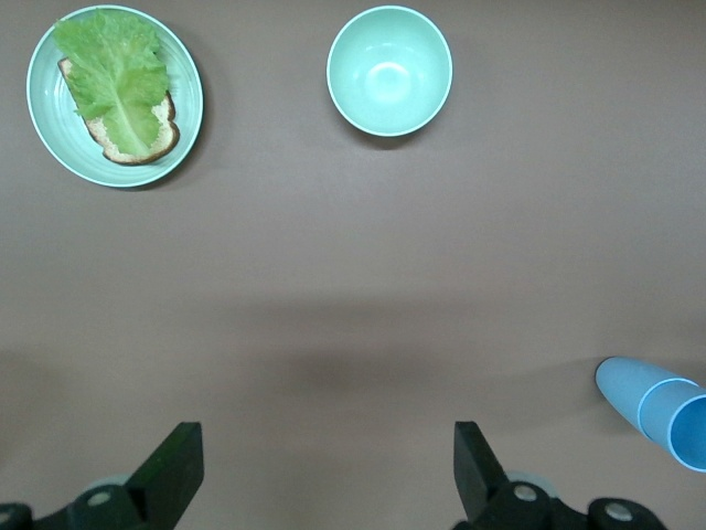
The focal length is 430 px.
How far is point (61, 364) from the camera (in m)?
0.558
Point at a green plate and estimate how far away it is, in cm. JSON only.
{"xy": [62, 131], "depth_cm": 50.5}
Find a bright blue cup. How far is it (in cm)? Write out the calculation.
Position in the image: (663, 403)
Edge pixels: (642, 432), (683, 377)
Size in pixels = √((683 − 642)² + (432 − 377)²) = 69 px
True size ≈ 7.3 cm
Distance = focal length × true size ÷ size in pixels = 430 × 7.3 ÷ 69 = 45.5 cm
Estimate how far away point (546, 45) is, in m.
0.508
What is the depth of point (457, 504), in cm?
58.8
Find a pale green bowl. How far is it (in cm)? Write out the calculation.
Position in the image: (388, 69)
Edge pixels: (327, 71), (451, 71)
Size in pixels = 451 − 327 = 124 px
True size ≈ 13.8 cm
Distance = focal length × true size ÷ size in pixels = 430 × 13.8 ÷ 124 = 47.9 cm
